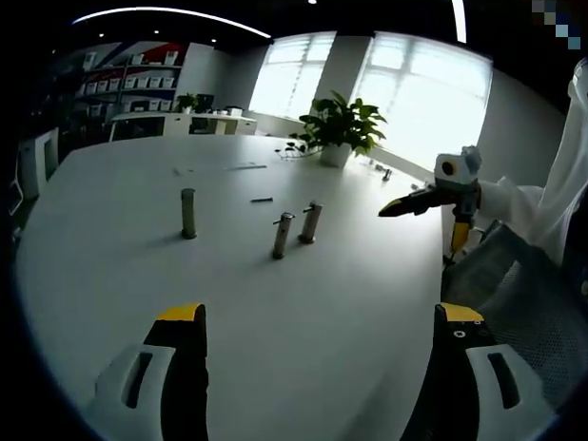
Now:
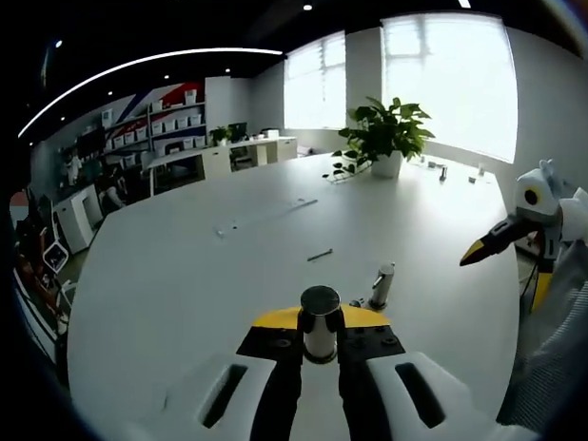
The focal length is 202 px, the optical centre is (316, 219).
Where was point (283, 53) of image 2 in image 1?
[270, 38]
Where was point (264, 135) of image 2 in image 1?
[228, 112]
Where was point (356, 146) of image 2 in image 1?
[311, 132]
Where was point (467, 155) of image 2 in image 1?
[418, 170]
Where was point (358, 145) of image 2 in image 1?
[313, 132]
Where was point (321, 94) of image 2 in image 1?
[293, 85]
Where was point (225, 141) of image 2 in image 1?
[189, 109]
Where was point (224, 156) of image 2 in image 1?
[184, 123]
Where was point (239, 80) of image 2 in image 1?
[220, 53]
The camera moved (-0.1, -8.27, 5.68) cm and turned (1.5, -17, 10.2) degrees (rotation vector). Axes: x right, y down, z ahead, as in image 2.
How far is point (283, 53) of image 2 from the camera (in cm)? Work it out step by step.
Match in image 1: (270, 38)
Lens distortion: too large to triangulate
Depth by eye ≈ 332.2 cm
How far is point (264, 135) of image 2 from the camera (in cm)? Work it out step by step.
Match in image 1: (228, 112)
Lens distortion: too large to triangulate
Depth by eye ≈ 366.6 cm
